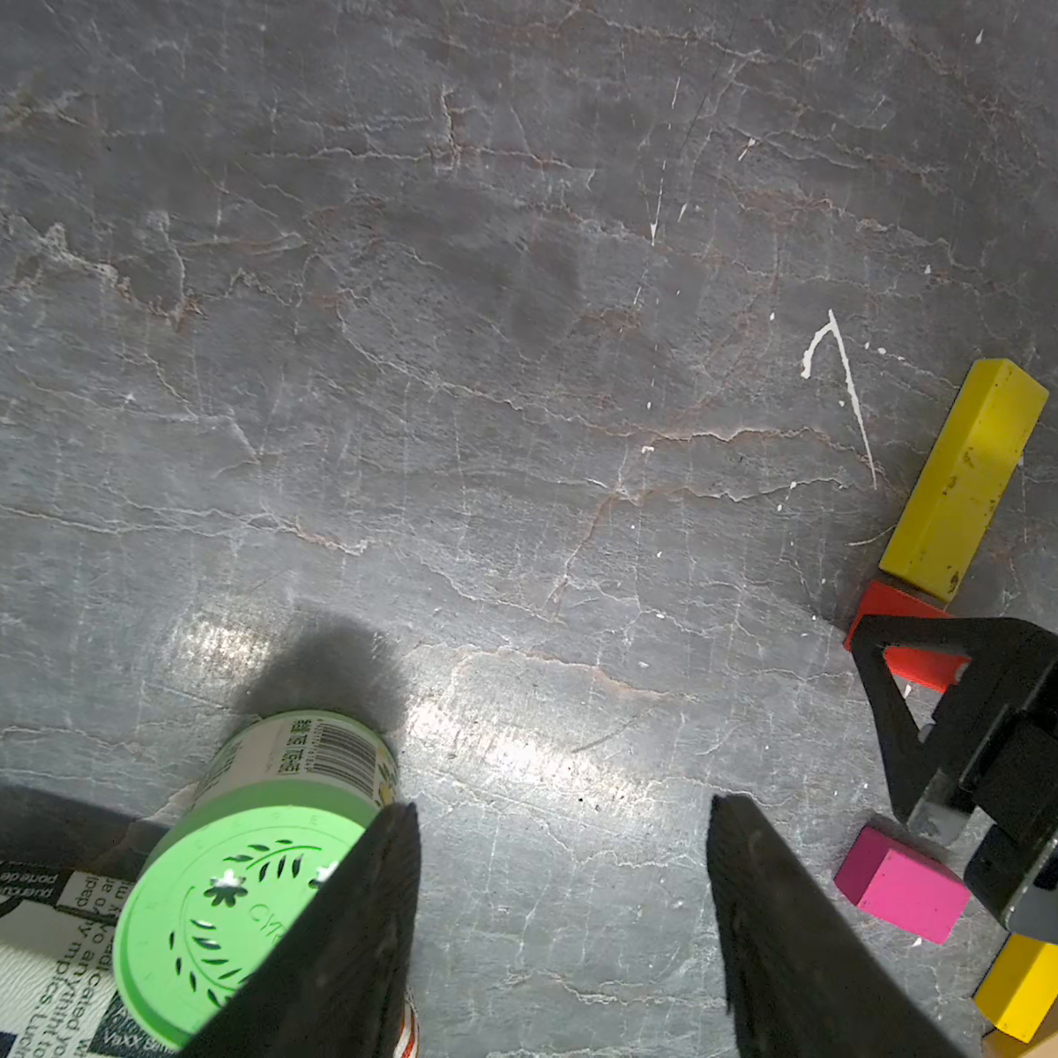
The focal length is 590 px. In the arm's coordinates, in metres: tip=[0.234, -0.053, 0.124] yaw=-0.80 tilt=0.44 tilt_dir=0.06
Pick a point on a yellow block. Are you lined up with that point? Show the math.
Yellow block: pixel (1000, 402)
Where the gripper would land: (470, 621)
Error right in the image ≈ 0.204 m
Error up in the image ≈ 0.068 m
Image right, in the arm's axes = (cos(yaw), sin(yaw)) = (cos(-0.80), sin(-0.80)) = (0.697, -0.717)
Image up, in the arm's axes = (-sin(yaw), cos(yaw)) = (0.717, 0.697)
Move = error right * image right + error up * image up = 0.204 * (0.697, -0.717) + 0.068 * (0.717, 0.697) = (0.191, -0.099) m
Goal = tip + move = (0.234, -0.053) + (0.191, -0.099) = (0.425, -0.152) m
Distance to move = sqrt(0.191^2 + (-0.099)^2) = 0.215 m
Lined up (within 0.02 m)? 0.215 >= 0.02, so no
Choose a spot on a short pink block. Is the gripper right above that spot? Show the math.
Short pink block: pixel (894, 883)
Where the gripper would land: (470, 621)
Error right in the image ≈ 0.176 m
Error up in the image ≈ -0.123 m
Image right, in the arm's axes = (cos(yaw), sin(yaw)) = (cos(-0.80), sin(-0.80)) = (0.697, -0.717)
Image up, in the arm's axes = (-sin(yaw), cos(yaw)) = (0.717, 0.697)
Move = error right * image right + error up * image up = 0.176 * (0.697, -0.717) + (-0.123) * (0.717, 0.697) = (0.034, -0.212) m
Goal = tip + move = (0.234, -0.053) + (0.034, -0.212) = (0.268, -0.265) m
Distance to move = sqrt(0.034^2 + (-0.212)^2) = 0.215 m
Lined up (within 0.02 m)? 0.215 >= 0.02, so no
